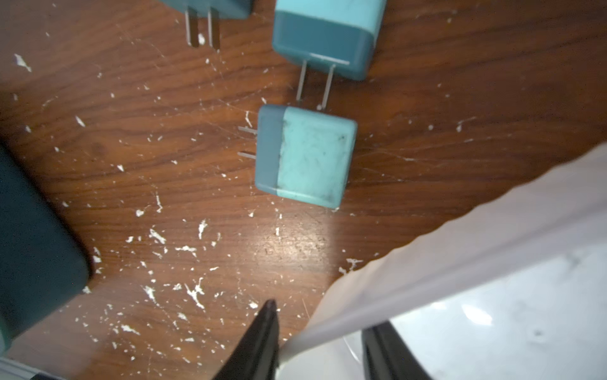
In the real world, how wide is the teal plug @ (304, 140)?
46 mm
